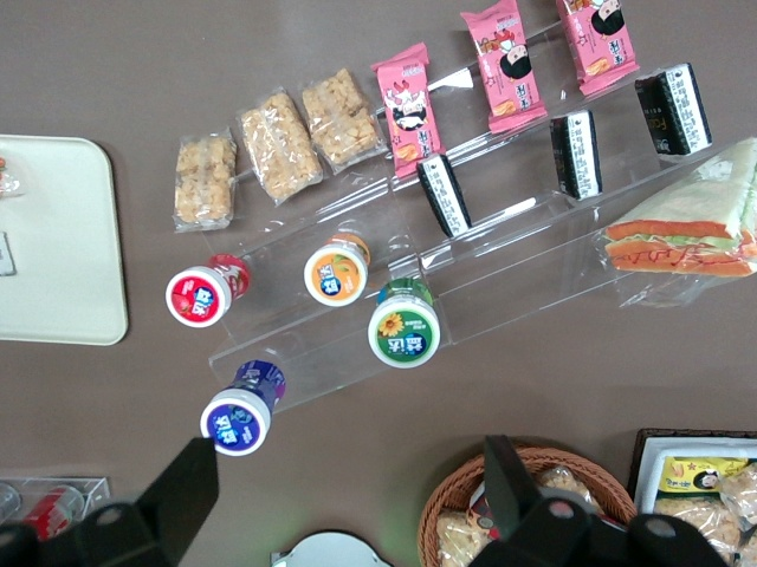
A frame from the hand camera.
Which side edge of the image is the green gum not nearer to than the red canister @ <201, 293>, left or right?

left

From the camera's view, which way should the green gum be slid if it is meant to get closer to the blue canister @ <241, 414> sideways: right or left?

left

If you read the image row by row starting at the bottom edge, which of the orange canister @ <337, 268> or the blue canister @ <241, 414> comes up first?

the blue canister

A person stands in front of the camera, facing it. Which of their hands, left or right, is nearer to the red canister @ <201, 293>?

right

